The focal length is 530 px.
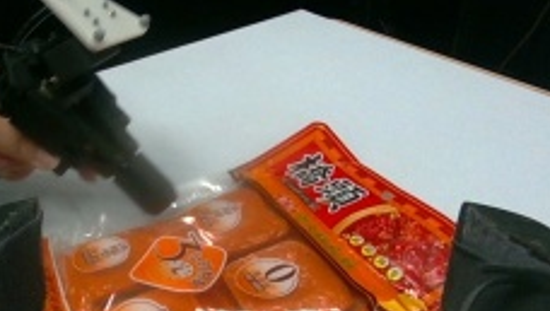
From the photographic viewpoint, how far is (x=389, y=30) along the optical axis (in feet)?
5.618

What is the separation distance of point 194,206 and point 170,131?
4.81 inches

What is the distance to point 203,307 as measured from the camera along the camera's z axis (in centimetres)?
28.7

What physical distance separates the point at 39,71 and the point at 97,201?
0.128 metres

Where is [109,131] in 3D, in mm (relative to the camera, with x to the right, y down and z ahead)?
(-108, -16, 332)

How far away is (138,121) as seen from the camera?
0.510 m

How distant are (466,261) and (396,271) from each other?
0.767ft

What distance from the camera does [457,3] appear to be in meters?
1.514

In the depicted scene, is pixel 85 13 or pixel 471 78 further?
pixel 471 78

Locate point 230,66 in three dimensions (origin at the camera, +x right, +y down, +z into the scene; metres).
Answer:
(-0.053, -0.101, 0.613)

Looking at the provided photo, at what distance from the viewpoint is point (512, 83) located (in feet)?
1.794

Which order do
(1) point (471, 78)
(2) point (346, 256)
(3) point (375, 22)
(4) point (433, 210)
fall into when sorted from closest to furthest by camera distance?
(2) point (346, 256) → (4) point (433, 210) → (1) point (471, 78) → (3) point (375, 22)

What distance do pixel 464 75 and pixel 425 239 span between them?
27.7 centimetres

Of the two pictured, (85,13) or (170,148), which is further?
(170,148)

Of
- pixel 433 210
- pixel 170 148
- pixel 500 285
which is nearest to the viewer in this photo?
pixel 500 285

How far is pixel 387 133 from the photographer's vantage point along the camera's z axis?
1.556 ft

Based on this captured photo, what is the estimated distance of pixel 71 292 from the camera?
297 mm

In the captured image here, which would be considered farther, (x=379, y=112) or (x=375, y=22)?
(x=375, y=22)

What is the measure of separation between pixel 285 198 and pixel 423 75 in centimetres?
26.5

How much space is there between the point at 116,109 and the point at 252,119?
17.8cm

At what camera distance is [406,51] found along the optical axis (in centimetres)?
62.2

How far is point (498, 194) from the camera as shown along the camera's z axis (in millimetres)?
398

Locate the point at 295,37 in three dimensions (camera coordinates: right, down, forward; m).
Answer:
(0.022, -0.145, 0.678)
